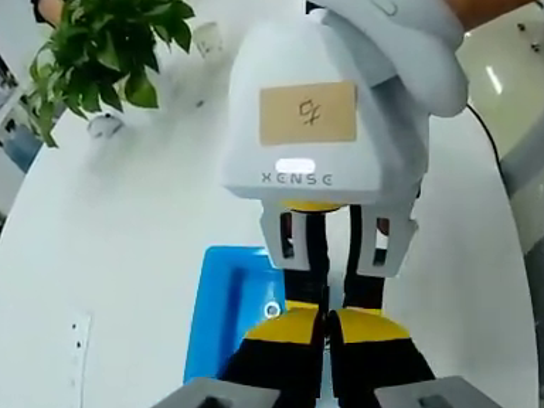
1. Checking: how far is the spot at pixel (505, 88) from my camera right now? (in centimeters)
118.8 cm.
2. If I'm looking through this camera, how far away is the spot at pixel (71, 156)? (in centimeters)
65.0 cm.
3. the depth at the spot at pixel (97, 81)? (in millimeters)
416 mm.
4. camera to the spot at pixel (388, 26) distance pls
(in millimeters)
57 mm.
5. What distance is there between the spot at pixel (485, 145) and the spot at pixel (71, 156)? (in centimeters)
87.8 cm.
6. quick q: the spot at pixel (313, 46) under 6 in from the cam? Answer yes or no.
Yes.
